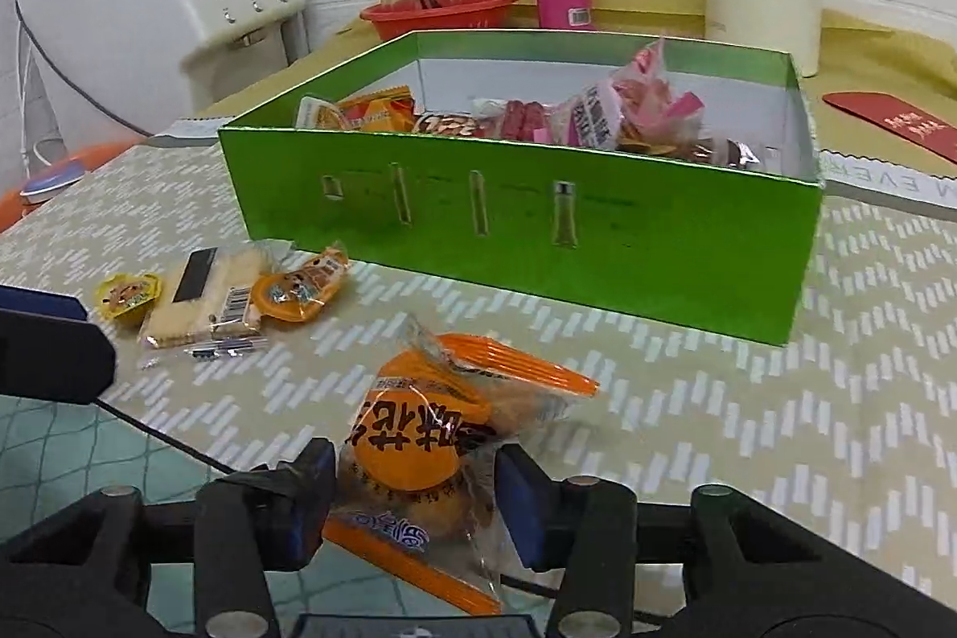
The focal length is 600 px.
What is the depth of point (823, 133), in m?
0.36
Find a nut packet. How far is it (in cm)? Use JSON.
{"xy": [412, 511], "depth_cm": 13.9}
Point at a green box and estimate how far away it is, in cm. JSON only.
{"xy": [676, 242], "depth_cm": 20.1}
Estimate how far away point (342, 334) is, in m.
0.25
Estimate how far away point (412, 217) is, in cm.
26.0
